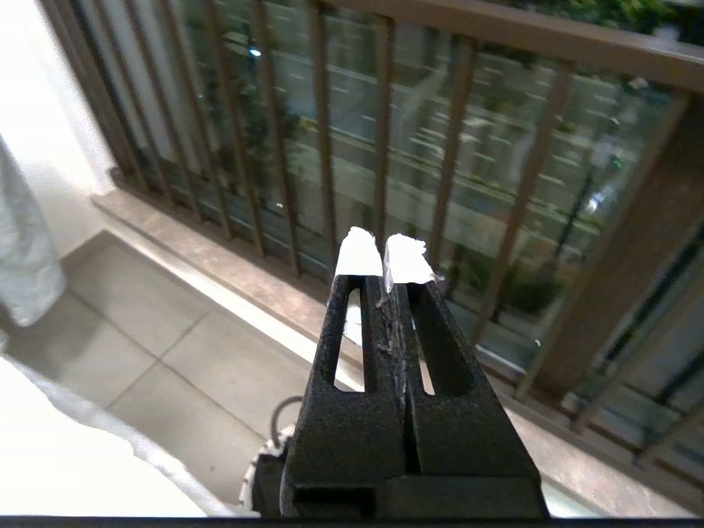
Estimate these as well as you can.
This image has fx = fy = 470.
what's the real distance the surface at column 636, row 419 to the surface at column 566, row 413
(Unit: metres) Approx. 0.123 metres
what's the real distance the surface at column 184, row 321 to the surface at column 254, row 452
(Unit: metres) Approx. 0.517 metres
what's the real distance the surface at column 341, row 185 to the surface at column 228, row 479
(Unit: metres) Approx. 0.789 metres
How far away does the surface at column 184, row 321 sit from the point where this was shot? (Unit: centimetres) Approx. 152.6 centimetres
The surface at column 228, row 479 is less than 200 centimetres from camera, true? Yes
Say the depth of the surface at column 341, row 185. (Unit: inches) Approx. 39.9 inches
